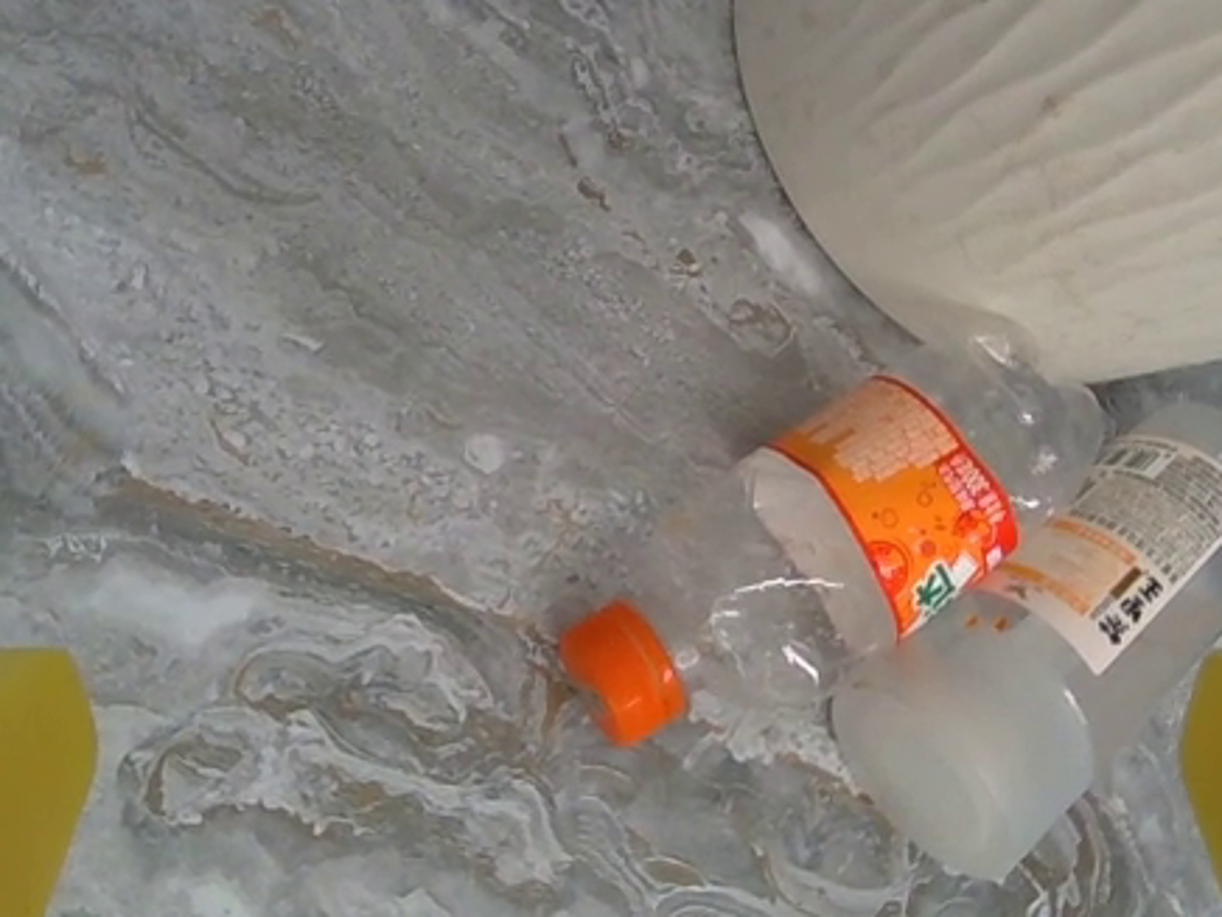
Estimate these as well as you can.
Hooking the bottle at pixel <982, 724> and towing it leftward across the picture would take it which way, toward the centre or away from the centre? toward the centre
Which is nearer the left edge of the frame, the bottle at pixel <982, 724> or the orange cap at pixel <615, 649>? the orange cap
